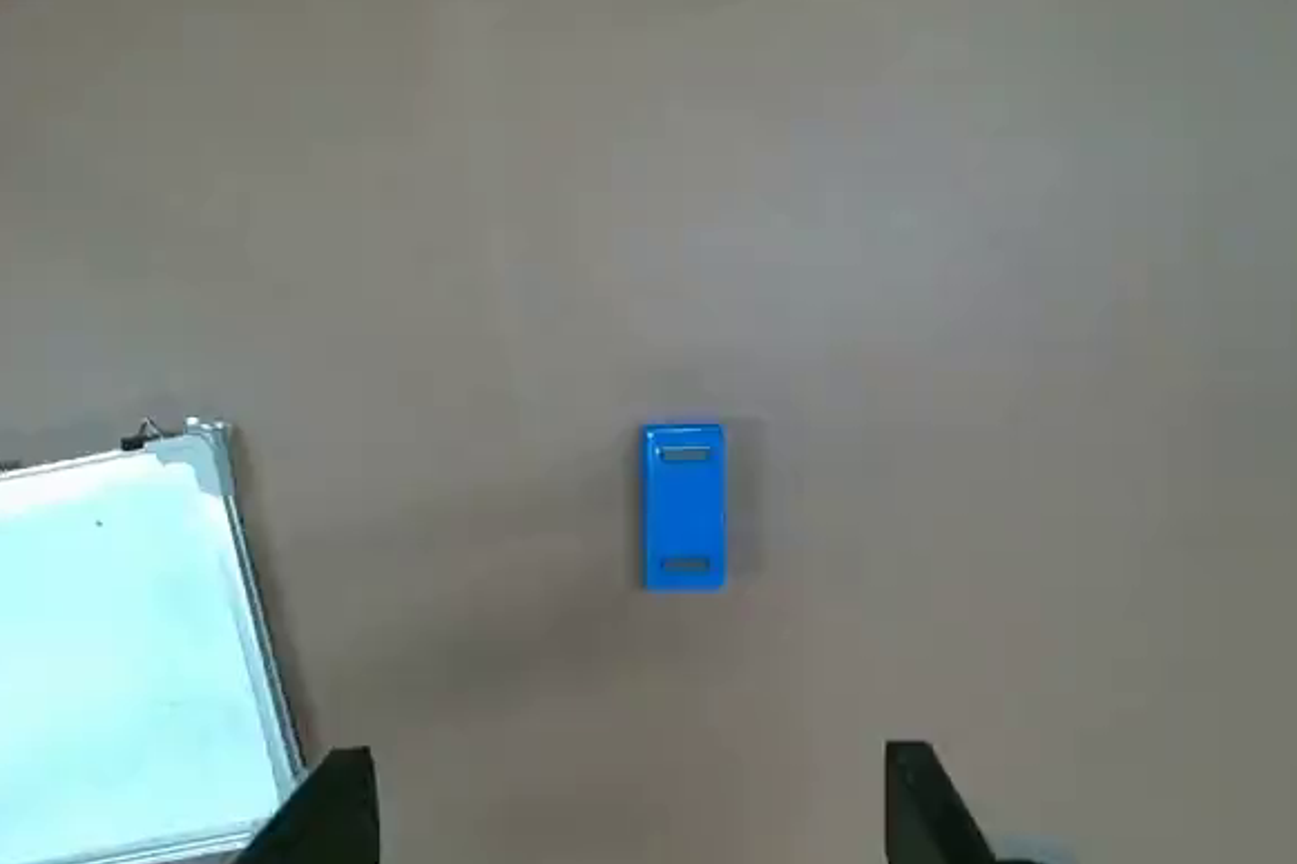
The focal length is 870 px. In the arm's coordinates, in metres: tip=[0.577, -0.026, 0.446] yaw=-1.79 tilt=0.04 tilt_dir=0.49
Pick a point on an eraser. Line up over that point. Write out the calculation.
Eraser: pixel (684, 503)
Where the gripper would land: (692, 478)
Gap right in the picture: about -0.006 m
Gap up in the picture: about -0.017 m
Picture right, in the arm's axes = (cos(yaw), sin(yaw)) = (cos(-1.79), sin(-1.79)) = (-0.217, -0.976)
Picture up, in the arm's axes = (-sin(yaw), cos(yaw)) = (0.976, -0.217)
Move = gap right * picture right + gap up * picture up = -0.006 * (-0.217, -0.976) + (-0.017) * (0.976, -0.217) = (-0.015, 0.010) m
New position = tip + move = (0.577, -0.026) + (-0.015, 0.010) = (0.562, -0.016) m
Distance to move = sqrt((-0.015)^2 + 0.010^2) = 0.018 m
Lined up to begin with (within 0.02 m)? 0.018 < 0.02, so yes
